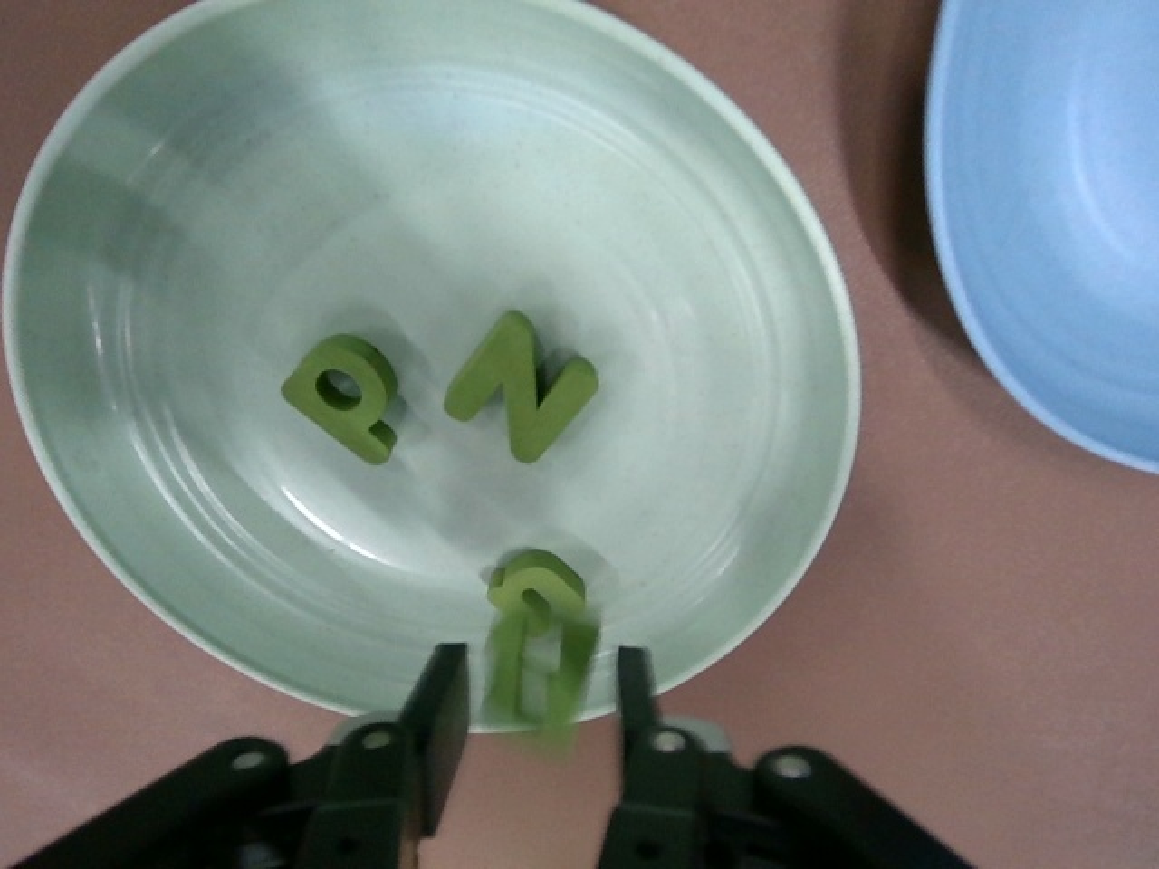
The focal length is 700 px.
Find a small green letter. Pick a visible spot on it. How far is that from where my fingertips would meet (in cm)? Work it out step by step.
Where the fingertips would meet: at (541, 707), depth: about 16.4 cm
Small green letter: at (344, 384), depth: about 18.1 cm
Forward = object depth - fingertip depth = 18.1 - 16.4 = 1.7 cm
Right of the fingertips: about -5.2 cm
Down from the fingertips: about -7.7 cm
Straight-line distance = sqrt(forward^2 + right^2 + down^2) = sqrt(1.7^2 + (-5.2)^2 + (-7.7)^2) = 9.4 cm
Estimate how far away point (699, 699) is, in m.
0.248
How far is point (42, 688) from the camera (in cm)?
24.7
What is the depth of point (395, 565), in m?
0.213
